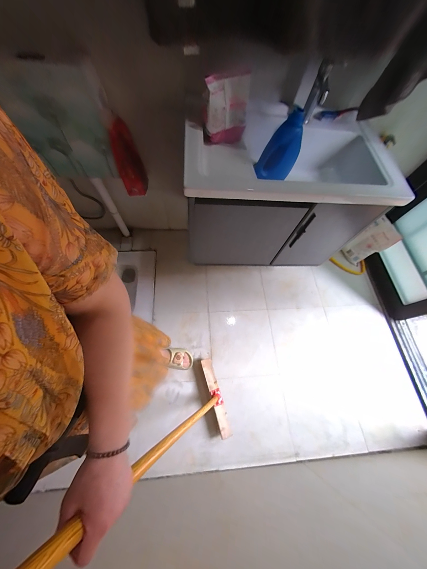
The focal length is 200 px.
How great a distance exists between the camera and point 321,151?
0.87 metres

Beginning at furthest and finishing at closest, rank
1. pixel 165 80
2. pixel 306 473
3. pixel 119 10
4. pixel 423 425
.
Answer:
pixel 423 425, pixel 306 473, pixel 165 80, pixel 119 10

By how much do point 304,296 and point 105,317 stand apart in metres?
1.32

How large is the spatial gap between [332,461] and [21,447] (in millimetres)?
1322

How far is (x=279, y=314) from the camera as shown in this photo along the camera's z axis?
4.236 feet

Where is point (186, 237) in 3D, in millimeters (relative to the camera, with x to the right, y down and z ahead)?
(-199, -338, 1416)

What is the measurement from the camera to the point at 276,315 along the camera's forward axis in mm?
1290

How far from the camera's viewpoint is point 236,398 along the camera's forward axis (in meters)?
1.10

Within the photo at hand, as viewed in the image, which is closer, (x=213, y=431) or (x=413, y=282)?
(x=213, y=431)

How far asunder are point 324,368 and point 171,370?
94.0 centimetres

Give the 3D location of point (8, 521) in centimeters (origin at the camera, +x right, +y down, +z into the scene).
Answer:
(-79.9, 92.7, 76.2)

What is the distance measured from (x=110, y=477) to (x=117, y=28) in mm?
1136

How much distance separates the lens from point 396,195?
679 millimetres

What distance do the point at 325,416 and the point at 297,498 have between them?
46.7 cm

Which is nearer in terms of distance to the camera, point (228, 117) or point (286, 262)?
point (228, 117)

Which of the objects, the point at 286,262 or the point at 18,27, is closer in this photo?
the point at 18,27

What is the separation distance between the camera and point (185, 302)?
133.3cm

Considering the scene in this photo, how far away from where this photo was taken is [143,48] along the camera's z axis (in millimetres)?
634

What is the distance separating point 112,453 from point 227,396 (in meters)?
0.95

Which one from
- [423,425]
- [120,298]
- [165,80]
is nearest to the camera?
[120,298]

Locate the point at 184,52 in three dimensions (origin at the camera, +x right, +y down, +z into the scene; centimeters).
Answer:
(-8.9, -71.7, 60.3)

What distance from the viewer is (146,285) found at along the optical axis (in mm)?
1367

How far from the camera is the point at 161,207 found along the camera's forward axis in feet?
3.96
